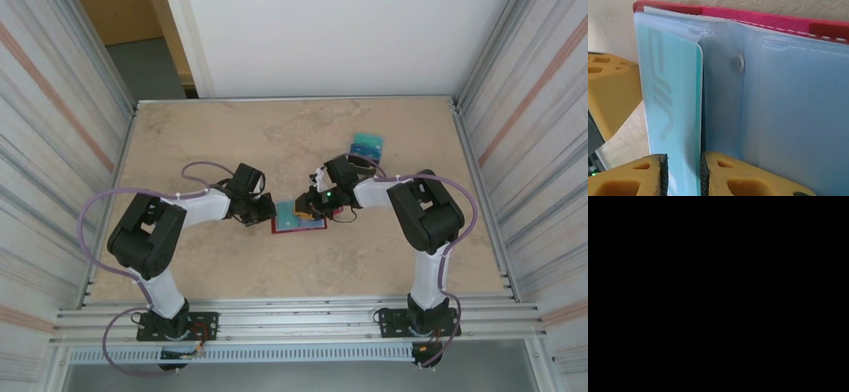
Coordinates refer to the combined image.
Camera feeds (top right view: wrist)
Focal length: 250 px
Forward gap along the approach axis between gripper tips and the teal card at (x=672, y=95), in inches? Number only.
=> 0.6
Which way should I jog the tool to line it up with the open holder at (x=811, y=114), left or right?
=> right
